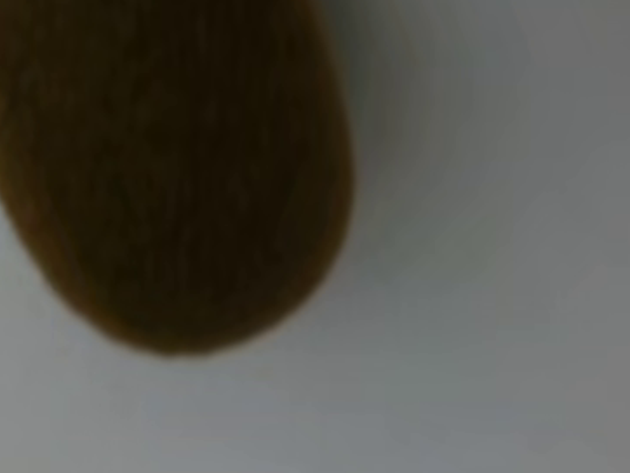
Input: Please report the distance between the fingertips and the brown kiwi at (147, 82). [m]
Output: Something like 0.05 metres.
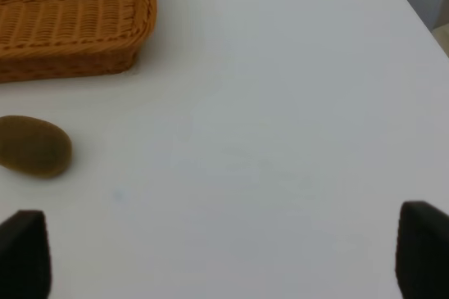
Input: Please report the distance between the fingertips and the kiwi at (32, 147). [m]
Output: Something like 0.35 metres.
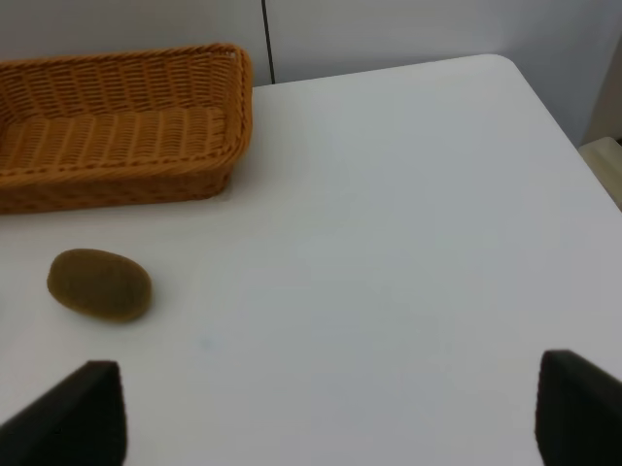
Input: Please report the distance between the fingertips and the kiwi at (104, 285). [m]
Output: Something like 0.35 metres.
